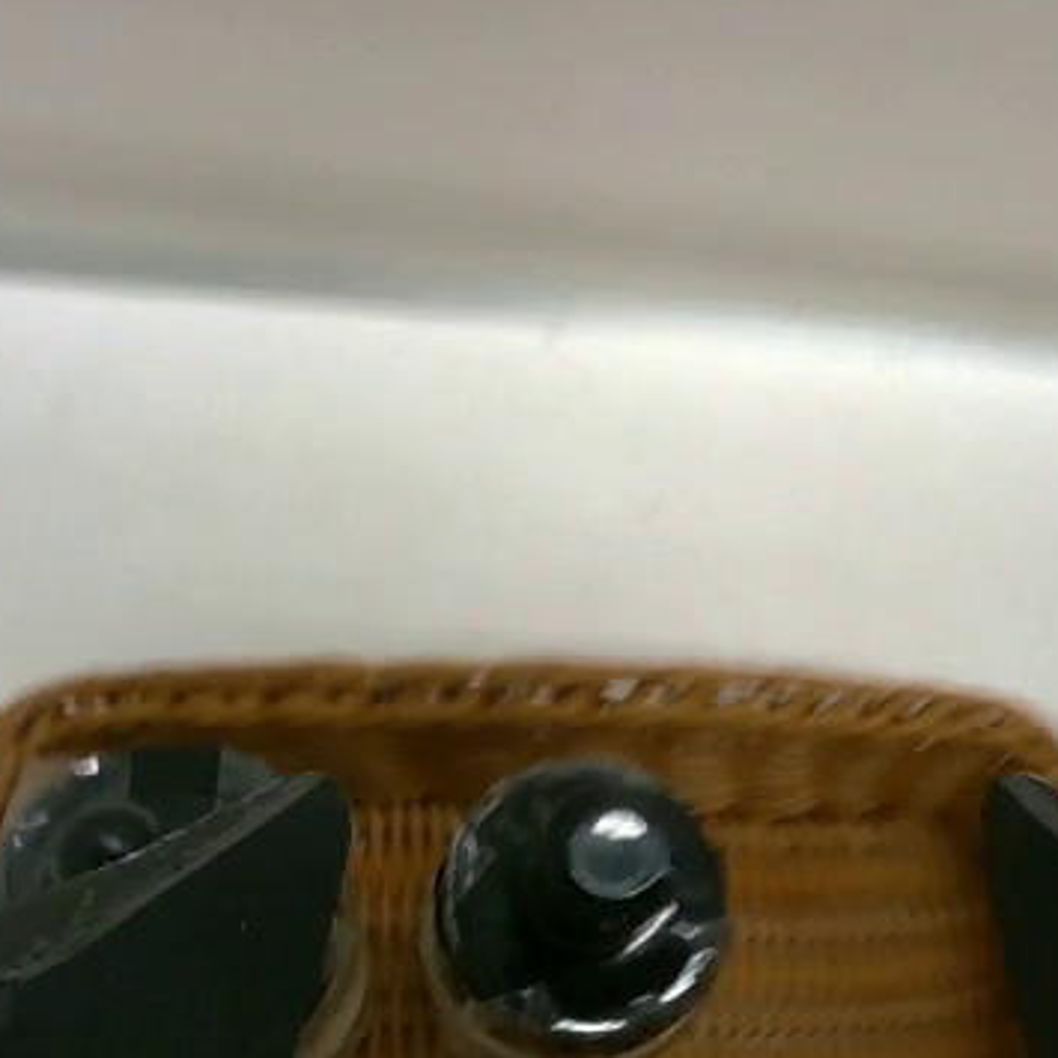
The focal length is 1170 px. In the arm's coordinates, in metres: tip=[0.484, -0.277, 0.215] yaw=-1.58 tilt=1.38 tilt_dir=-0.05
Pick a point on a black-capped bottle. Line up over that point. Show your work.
Black-capped bottle: pixel (576, 937)
Going straight down, the gripper lands at: (589, 939)
Error right in the image ≈ -0.002 m
Error up in the image ≈ 0.001 m
Image right, in the arm's axes = (cos(yaw), sin(yaw)) = (cos(-1.58), sin(-1.58)) = (-0.009, -1.000)
Image up, in the arm's axes = (-sin(yaw), cos(yaw)) = (1.000, -0.009)
Move = error right × image right + error up × image up = -0.002 × (-0.009, -1.000) + 0.001 × (1.000, -0.009) = (0.001, 0.002) m
New position = tip + move = (0.484, -0.277) + (0.001, 0.002) = (0.485, -0.275) m
Distance to move = √(0.001² + 0.002²) = 0.002 m
Lined up already (within 0.02 m)? 0.002 < 0.02, so yes
